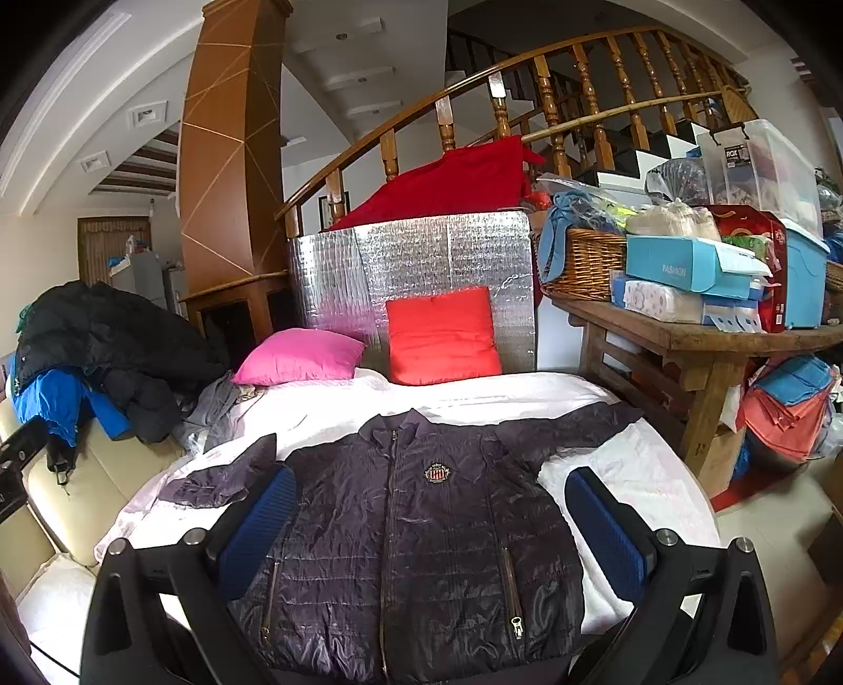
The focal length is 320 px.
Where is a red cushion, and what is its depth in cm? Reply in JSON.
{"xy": [442, 336], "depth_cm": 120.7}
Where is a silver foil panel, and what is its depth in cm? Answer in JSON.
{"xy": [422, 262], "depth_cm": 127.7}
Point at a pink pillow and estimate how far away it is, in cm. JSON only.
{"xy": [301, 356], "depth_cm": 92.7}
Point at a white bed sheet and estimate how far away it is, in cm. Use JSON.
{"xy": [633, 463], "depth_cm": 54.2}
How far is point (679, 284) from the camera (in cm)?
52.8
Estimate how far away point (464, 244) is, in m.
1.237
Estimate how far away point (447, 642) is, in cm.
28.8
